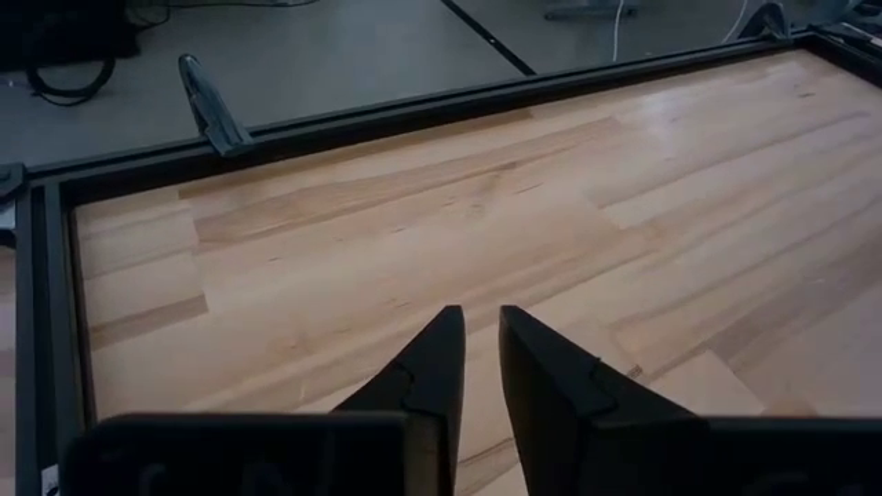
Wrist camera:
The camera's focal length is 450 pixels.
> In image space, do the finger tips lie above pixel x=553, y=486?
yes
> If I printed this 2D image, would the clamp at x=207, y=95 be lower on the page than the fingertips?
no
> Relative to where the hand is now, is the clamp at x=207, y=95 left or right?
left
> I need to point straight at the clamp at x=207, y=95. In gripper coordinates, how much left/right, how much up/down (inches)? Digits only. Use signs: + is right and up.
[-6.9, 2.1]
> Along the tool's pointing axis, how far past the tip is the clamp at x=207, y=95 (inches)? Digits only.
8.9
